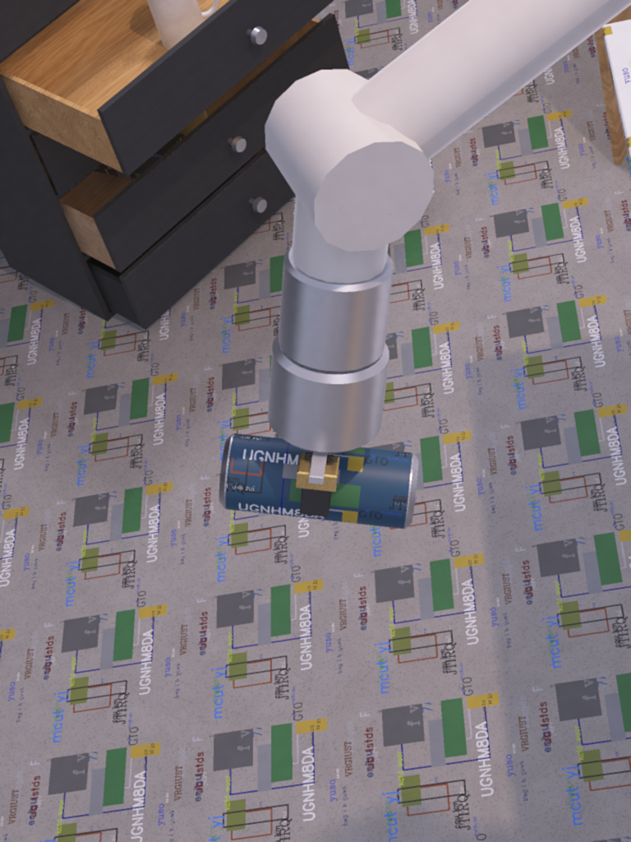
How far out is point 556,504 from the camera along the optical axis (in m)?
2.611

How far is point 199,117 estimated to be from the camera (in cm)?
312.3

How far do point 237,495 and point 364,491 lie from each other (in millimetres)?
87

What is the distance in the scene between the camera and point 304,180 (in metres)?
1.045

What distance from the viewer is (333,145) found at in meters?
1.032

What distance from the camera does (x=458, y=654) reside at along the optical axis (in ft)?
8.130

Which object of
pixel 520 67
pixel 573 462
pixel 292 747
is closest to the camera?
pixel 520 67

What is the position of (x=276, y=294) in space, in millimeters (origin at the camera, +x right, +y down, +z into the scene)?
(-68, -219, 3056)

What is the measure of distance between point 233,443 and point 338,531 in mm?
1478

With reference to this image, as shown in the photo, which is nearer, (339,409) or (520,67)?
(520,67)

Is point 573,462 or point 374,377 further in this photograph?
point 573,462

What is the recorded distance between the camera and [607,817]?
2.260 m

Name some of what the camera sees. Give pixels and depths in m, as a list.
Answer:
- can [356,496]: 1.198 m

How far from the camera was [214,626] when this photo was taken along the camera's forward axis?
2.612m

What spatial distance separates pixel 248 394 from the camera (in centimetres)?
291.3

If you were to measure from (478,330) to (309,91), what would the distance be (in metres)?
1.836

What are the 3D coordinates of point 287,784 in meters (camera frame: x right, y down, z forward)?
(-0.038, 0.496, 2.404)

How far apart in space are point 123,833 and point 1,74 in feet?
3.852
